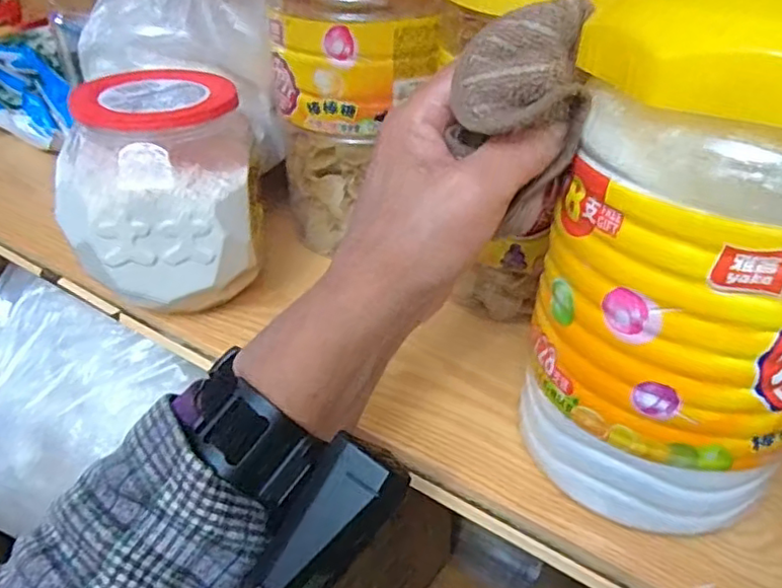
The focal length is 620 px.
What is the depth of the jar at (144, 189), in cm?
43.0
